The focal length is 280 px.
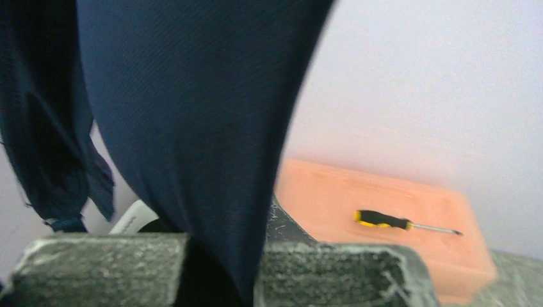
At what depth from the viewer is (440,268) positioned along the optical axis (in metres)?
0.476

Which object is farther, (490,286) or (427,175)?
(490,286)

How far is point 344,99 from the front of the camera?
19.53 inches

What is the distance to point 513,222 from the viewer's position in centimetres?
67.1

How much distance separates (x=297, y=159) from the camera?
612 millimetres

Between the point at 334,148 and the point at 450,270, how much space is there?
0.299 m

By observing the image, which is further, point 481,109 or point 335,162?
point 335,162

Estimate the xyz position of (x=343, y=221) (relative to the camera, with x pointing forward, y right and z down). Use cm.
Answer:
(50.6, 13.3, 12.2)

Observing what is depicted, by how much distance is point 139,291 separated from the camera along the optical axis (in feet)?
0.099

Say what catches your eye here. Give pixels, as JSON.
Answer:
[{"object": "navy bra", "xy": [191, 114]}]

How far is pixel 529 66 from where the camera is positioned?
0.410 metres

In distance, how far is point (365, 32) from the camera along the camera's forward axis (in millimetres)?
411

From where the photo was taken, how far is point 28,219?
0.407 metres

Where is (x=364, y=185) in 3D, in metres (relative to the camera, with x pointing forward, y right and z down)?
(0.572, 0.193, 0.063)

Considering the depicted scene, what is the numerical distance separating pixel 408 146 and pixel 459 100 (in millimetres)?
123

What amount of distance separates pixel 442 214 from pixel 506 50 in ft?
1.010

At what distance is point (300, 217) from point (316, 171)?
12.1 centimetres

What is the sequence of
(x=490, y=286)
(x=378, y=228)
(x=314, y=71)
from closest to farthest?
(x=314, y=71)
(x=378, y=228)
(x=490, y=286)
